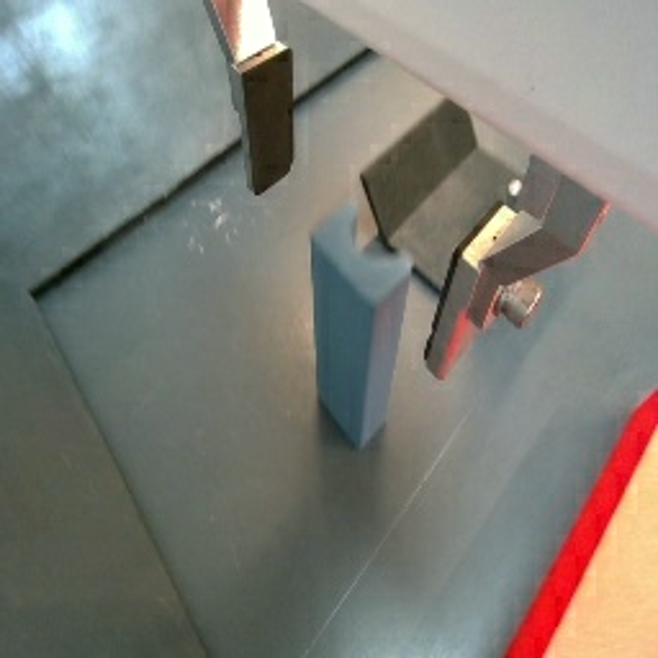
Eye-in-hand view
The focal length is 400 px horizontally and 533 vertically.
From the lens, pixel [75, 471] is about 202 mm away.
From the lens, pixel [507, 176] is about 321 mm away.
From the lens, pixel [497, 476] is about 221 mm away.
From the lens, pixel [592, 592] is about 150 mm away.
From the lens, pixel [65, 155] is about 285 mm away.
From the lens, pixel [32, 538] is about 168 mm away.
